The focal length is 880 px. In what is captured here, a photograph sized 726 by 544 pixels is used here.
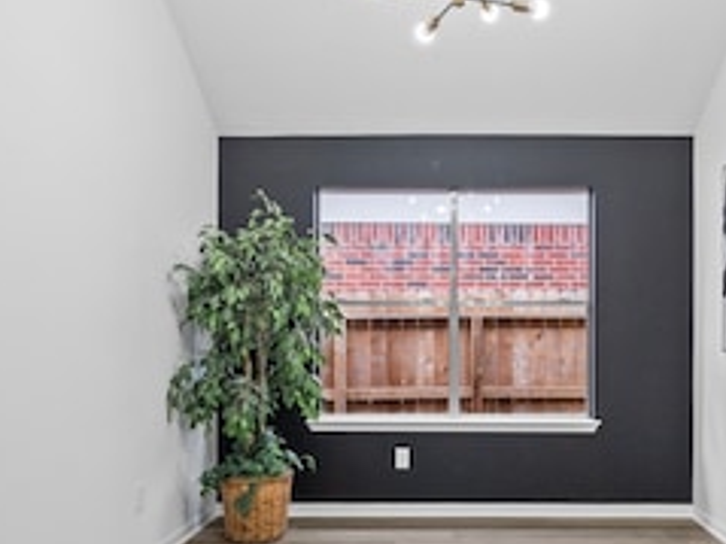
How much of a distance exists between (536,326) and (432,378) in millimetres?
734

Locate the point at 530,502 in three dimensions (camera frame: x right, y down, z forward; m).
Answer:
(1.02, 1.40, 5.14)

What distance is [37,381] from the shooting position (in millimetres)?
3145

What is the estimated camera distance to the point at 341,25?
468 centimetres

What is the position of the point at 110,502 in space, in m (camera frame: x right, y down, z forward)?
(-1.05, 0.99, 3.77)

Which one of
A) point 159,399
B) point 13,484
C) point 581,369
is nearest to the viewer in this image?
point 13,484

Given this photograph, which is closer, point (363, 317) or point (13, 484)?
point (13, 484)

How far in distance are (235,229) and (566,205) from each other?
202 cm

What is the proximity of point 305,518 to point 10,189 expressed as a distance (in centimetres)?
285

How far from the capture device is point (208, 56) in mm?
4921

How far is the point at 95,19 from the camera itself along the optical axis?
3.75m

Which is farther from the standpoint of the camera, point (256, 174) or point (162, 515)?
point (256, 174)

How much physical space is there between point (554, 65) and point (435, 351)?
1.89 m

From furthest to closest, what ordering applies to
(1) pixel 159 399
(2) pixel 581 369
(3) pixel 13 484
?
(2) pixel 581 369
(1) pixel 159 399
(3) pixel 13 484

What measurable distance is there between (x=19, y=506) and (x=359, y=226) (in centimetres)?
300

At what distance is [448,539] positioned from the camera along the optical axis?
15.0ft

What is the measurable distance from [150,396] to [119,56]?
154 cm

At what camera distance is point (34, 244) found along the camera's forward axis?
10.3ft

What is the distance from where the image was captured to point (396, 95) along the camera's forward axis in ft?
16.7

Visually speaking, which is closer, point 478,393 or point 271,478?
point 271,478

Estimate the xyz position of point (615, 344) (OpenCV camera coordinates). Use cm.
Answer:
(154, 45, 516)

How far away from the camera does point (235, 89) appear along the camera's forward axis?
5118 millimetres

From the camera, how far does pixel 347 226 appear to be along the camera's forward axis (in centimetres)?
558
